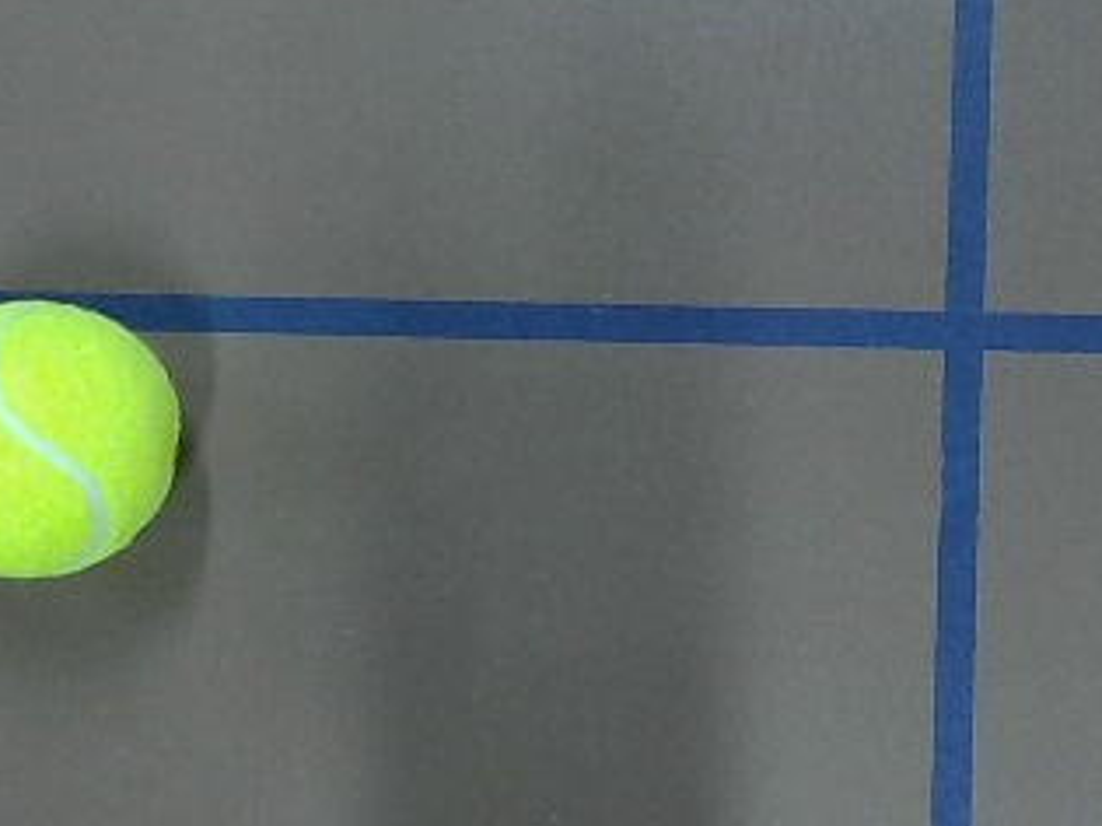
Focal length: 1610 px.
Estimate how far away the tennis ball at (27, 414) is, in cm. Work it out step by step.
Real size ~ 6.5 cm
Edge pixels: (27, 302), (27, 575)
Size in pixels = 575 - 302 = 273 px
Distance from the camera = focal length * real size / size in pixels = 1610 * 6.5 / 273 = 38.3 cm
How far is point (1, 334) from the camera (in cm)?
37.6
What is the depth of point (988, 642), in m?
0.412
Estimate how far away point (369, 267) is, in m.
0.430
